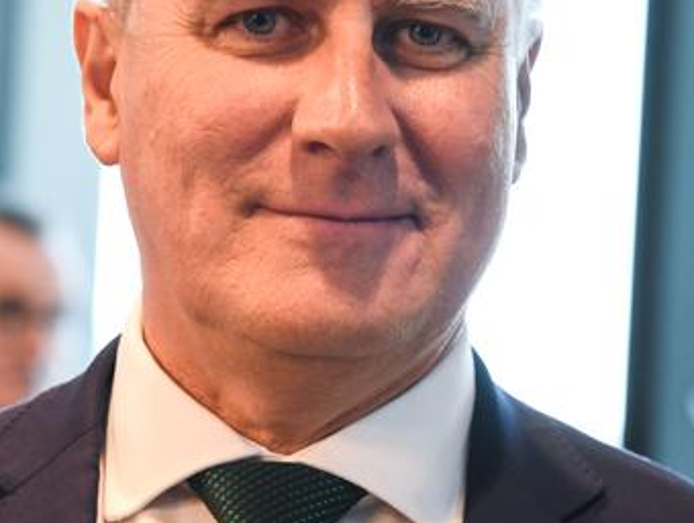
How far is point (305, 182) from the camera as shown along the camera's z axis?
3446mm

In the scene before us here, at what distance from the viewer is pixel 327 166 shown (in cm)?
343

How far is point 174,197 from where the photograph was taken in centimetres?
355

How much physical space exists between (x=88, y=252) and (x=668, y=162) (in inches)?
108

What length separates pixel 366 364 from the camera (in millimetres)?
3574

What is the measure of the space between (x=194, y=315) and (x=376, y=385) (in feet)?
0.60

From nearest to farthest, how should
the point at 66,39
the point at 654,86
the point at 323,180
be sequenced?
the point at 323,180 → the point at 654,86 → the point at 66,39

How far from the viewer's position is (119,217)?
13610 millimetres

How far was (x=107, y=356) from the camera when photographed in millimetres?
3874

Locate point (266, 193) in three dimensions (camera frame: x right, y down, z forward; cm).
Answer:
(-7, -6, 348)

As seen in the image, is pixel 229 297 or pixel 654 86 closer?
pixel 229 297

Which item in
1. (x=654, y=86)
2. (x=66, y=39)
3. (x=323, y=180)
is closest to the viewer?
(x=323, y=180)

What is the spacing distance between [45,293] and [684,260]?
8.56 ft

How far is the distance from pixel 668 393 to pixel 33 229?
99.7 inches

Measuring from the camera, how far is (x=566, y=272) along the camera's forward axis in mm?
11797

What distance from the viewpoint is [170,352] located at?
3732 mm

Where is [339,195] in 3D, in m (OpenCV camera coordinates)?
(-0.01, -0.05, 3.44)

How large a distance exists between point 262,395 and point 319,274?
0.69 feet

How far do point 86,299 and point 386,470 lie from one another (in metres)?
9.59

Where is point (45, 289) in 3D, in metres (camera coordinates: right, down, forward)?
(-0.70, 0.06, 9.67)

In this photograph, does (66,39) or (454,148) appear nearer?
(454,148)

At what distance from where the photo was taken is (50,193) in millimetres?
13927

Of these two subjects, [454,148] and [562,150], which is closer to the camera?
[454,148]
